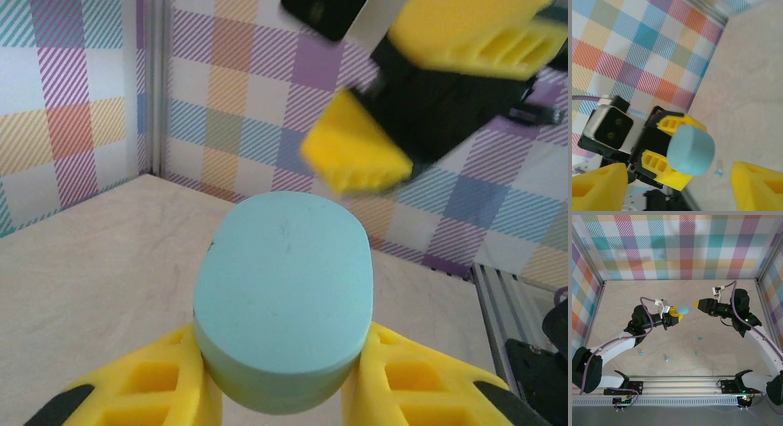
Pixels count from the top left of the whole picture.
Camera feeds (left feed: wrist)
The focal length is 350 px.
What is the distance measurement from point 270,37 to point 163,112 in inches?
11.63

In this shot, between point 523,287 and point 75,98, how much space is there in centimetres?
86.8

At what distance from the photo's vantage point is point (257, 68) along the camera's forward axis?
690 millimetres

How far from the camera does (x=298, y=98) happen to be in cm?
68.6

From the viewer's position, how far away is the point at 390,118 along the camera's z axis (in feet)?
0.632

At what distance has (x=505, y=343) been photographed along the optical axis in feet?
1.613

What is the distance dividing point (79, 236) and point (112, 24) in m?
0.385

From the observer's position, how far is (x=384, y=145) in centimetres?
17.5

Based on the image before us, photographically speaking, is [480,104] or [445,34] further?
[480,104]

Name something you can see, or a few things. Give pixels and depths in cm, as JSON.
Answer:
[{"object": "case", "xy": [284, 293], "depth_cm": 7.2}]

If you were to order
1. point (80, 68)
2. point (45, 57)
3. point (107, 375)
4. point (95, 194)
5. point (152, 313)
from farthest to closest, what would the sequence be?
point (95, 194) > point (80, 68) > point (45, 57) > point (152, 313) > point (107, 375)

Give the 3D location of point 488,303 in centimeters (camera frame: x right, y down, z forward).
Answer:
(34.9, 14.9, 57.5)

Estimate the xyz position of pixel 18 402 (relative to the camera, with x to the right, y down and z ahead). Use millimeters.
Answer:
(-238, 172, 315)

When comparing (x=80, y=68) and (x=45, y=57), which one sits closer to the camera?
(x=45, y=57)

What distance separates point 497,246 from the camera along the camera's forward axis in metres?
0.664

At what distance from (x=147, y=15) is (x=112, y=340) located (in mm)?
619

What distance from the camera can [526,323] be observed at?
54.4 cm

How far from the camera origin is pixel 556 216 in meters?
0.612
